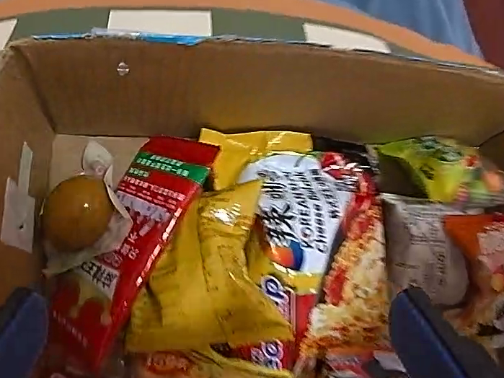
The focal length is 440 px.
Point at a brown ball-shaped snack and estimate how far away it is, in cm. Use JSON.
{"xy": [77, 209], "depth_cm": 22.5}
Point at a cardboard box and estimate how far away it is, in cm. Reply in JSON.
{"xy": [58, 92], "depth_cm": 21.1}
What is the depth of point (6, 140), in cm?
18.2
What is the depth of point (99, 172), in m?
0.25
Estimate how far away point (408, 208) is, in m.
0.26
